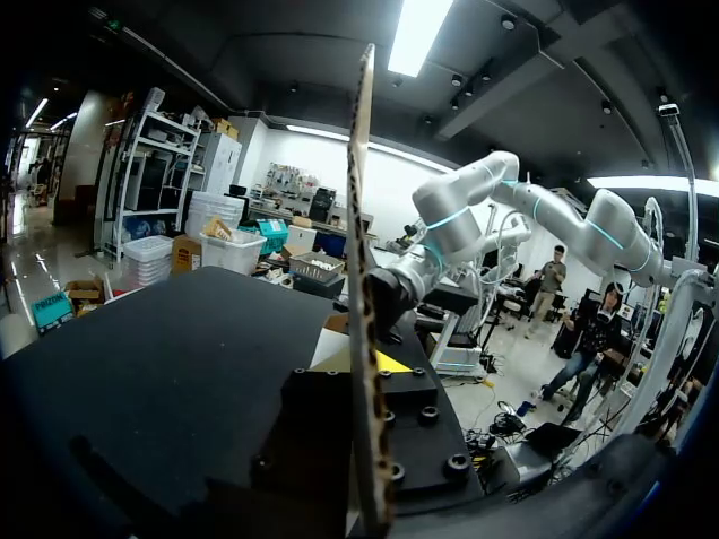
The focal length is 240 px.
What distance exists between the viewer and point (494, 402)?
143.2cm

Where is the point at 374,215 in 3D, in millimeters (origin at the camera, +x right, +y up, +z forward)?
(318, 1135, 4896)

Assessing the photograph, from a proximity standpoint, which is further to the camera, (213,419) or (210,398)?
(210,398)

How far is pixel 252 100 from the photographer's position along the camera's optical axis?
12.011 ft

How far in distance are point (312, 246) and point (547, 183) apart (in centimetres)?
532.4

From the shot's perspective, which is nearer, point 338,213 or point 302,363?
point 302,363

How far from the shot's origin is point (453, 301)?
1336 millimetres

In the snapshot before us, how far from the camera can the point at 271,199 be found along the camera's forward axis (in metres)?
4.67

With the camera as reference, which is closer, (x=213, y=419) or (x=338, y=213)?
(x=213, y=419)

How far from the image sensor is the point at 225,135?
309.3 centimetres

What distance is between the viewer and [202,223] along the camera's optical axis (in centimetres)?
155.9

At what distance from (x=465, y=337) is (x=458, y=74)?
320.5 centimetres

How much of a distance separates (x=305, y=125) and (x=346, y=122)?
90.4 cm

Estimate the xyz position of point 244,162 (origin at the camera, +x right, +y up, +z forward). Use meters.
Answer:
(-2.292, 2.124, 4.016)

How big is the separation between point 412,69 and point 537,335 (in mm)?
4711

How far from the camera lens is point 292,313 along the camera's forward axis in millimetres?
548

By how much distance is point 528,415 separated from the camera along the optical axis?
4.154ft
